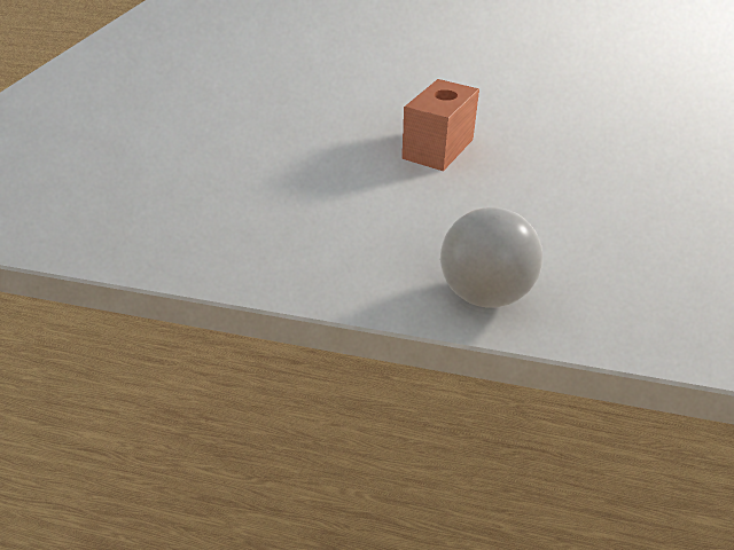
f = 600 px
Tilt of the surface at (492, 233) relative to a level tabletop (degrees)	24°
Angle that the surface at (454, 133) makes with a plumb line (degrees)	0°
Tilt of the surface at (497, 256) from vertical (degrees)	41°
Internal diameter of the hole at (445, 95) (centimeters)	2.1cm
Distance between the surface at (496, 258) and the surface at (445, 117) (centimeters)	18.6cm
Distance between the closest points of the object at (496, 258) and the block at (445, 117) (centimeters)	12.6cm
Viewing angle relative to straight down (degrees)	48°
